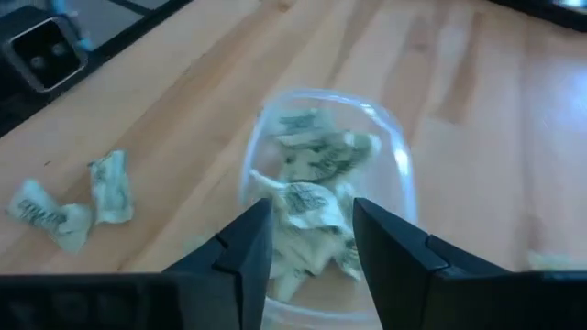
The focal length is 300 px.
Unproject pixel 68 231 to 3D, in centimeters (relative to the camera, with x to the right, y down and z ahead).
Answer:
(-13.3, 4.0, 17.7)

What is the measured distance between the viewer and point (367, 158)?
7.97 inches

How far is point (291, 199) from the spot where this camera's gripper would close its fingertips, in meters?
0.060

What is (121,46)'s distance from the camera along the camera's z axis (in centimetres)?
27.6

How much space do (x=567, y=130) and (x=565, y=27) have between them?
0.223 m

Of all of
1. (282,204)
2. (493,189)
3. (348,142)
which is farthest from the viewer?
(493,189)

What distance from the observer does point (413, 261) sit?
6.8 centimetres

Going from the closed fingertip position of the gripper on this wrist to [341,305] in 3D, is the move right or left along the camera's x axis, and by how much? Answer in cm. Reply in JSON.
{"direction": "right", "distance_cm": 2.0}

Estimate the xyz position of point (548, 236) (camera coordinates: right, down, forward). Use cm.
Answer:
(19.6, 5.5, 22.6)

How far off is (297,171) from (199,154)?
0.076 meters

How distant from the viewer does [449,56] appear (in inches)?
13.35

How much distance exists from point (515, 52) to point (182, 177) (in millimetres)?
409

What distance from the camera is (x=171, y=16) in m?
0.313

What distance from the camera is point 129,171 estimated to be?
0.211m

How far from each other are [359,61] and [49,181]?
287mm

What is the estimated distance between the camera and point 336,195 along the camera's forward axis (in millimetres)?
196

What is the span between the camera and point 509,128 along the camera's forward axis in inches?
11.26

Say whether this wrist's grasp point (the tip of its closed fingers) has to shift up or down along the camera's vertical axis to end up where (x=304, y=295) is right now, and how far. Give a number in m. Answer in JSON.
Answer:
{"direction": "down", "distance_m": 0.062}

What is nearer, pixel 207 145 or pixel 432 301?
pixel 432 301

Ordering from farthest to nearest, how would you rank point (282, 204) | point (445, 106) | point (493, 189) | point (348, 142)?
point (445, 106) > point (493, 189) > point (348, 142) > point (282, 204)

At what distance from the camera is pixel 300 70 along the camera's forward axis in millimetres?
293

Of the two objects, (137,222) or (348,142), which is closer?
(137,222)

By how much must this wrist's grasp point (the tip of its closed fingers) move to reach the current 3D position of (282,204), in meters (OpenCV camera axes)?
(-0.015, 0.004, 0.058)

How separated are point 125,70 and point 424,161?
0.890 feet

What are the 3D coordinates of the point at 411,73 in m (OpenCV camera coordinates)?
(0.126, -0.095, 0.313)

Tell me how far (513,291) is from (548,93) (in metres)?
0.389
